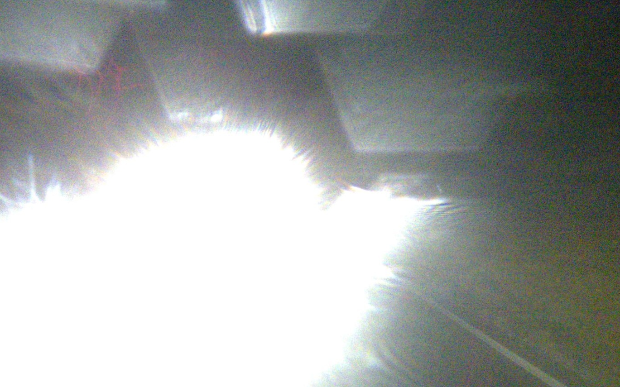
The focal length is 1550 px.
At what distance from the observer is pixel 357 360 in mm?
15265

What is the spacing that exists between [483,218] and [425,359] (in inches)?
1281

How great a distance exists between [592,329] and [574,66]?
20452mm

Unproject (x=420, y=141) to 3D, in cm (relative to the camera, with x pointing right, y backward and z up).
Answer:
(556, -7787, 260)

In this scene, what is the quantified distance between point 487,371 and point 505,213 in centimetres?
3098

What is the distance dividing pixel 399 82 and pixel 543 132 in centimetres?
3079

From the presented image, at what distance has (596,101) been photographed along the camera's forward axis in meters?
35.3

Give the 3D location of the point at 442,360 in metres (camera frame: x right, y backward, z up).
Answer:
(1.31, -15.32, -1.65)

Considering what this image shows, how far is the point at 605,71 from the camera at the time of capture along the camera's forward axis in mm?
36070

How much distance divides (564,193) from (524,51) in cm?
344

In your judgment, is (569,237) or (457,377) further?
(569,237)

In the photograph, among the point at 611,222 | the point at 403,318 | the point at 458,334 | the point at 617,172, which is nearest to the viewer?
the point at 458,334

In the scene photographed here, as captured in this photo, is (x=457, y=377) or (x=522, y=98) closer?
(x=457, y=377)

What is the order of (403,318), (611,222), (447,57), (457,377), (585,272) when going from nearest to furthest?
(457,377)
(403,318)
(585,272)
(611,222)
(447,57)

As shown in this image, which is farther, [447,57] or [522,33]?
[447,57]

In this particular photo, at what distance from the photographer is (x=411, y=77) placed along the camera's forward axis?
2718 inches

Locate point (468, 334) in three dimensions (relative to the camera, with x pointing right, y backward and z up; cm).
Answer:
(188, -1832, -166)

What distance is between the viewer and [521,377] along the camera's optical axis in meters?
13.8

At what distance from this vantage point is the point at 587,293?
22.5m

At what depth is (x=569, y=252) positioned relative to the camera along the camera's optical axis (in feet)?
92.5

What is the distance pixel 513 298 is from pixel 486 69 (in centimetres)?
2545

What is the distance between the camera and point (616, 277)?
21.0 meters

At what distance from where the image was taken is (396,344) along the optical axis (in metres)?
17.1
